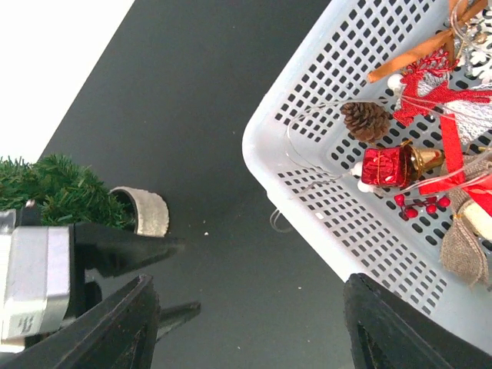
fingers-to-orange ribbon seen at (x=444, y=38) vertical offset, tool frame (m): up 0.073
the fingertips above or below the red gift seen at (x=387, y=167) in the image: below
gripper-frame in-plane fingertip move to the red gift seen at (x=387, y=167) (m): right 0.124 / down 0.032
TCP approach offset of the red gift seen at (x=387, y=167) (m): 0.182
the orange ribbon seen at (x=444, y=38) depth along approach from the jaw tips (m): 0.227
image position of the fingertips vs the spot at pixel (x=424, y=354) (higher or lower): higher
